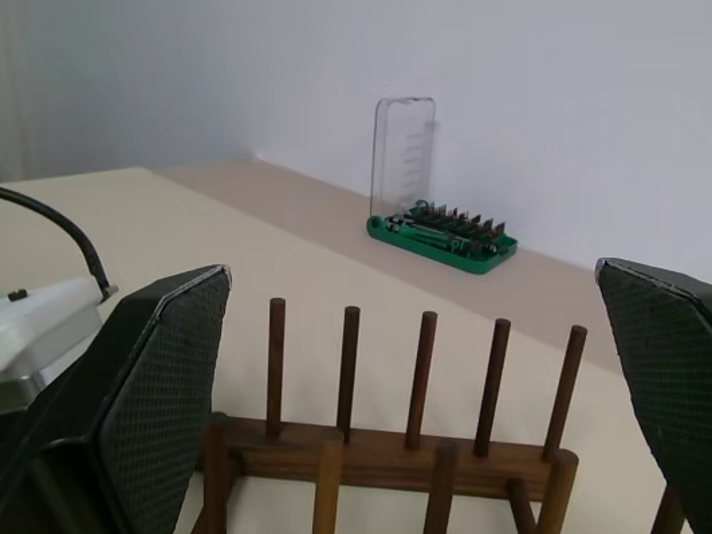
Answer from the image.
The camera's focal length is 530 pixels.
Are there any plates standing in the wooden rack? No, the wooden rack is empty.
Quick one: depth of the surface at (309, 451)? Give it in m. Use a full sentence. The distance from the camera to the surface at (309, 451) is 0.271 m.
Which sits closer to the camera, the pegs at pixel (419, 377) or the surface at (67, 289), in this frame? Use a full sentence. Out of the pegs at pixel (419, 377) and the surface at (67, 289), closest to the camera is the surface at (67, 289).
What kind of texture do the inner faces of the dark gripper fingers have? They have a fine, grid-like textured surface.
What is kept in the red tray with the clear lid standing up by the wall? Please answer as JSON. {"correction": "The tray is green, not red.", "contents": "a set of small bits and what looks like a screwdriver handle"}
